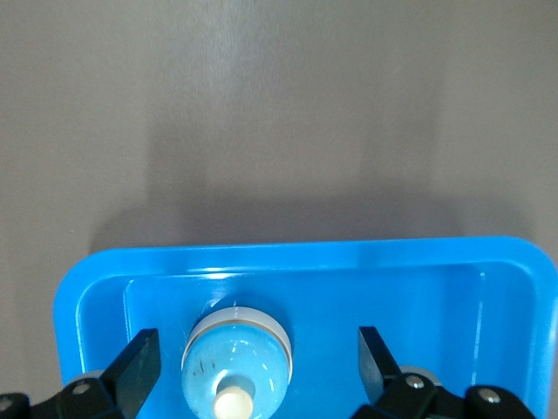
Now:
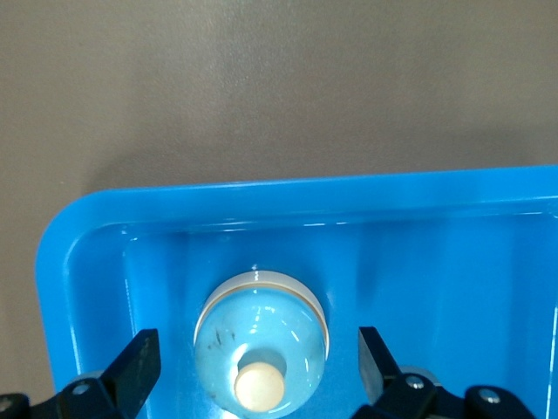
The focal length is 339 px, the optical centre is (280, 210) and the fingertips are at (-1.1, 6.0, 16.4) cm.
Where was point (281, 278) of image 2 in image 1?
[255, 315]
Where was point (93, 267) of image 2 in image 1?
[100, 306]
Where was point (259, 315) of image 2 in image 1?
[235, 347]
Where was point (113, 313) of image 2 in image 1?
[114, 341]
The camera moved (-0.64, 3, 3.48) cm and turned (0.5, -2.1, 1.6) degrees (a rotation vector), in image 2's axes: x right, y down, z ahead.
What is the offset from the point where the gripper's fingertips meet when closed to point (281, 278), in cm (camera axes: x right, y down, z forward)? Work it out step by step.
In image 1: (255, 315)
Lens distortion: small
With the camera's turn undone = (255, 315) rotated by (-0.5, 2.1, -1.6) degrees = (270, 319)
Parallax in y = 319 − 278 = 41 px
Pixels from centre = 319 − 210 = 109 px
Depth = (focal length × move down − pixels from centre × move ahead) / parallax = (339 × 3 − 109 × 3.48) / 41 = (1017 − 379.32) / 41 = 637.68 / 41 = 15.6 cm
Right of the camera = (x − centre x) × depth / focal length = (281 − 280) × 15.6 / 339 = 0.0 cm
Down from the camera = (y − centre y) × depth / focal length = (278 − 210) × 15.6 / 339 = 3.1 cm
Offset = (right, down, depth) − fingertips = (0.0, 3.1, 15.6) − (-1.1, 6.0, 16.4) = (1.1, -2.9, -0.8) cm
Would closing now pinch that exact spot? no
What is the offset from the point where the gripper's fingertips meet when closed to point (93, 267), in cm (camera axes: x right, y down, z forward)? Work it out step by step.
In image 1: (100, 306)
Lens distortion: small
With the camera's turn undone = (100, 306) rotated by (-0.5, 2.1, -1.6) degrees = (118, 312)
Parallax in y = 312 − 267 = 45 px
Pixels from centre = 312 − 210 = 102 px
Depth = (focal length × move down − pixels from centre × move ahead) / parallax = (339 × 3 − 102 × 3.48) / 45 = (1017 − 354.96) / 45 = 662.04 / 45 = 14.7 cm
Right of the camera = (x − centre x) × depth / focal length = (93 − 280) × 14.7 / 339 = -8.1 cm
Down from the camera = (y − centre y) × depth / focal length = (267 − 210) × 14.7 / 339 = 2.5 cm
Offset = (right, down, depth) − fingertips = (-8.1, 2.5, 14.7) − (-1.1, 6.0, 16.4) = (-7.0, -3.5, -1.7) cm
Would closing now pinch that exact spot? no
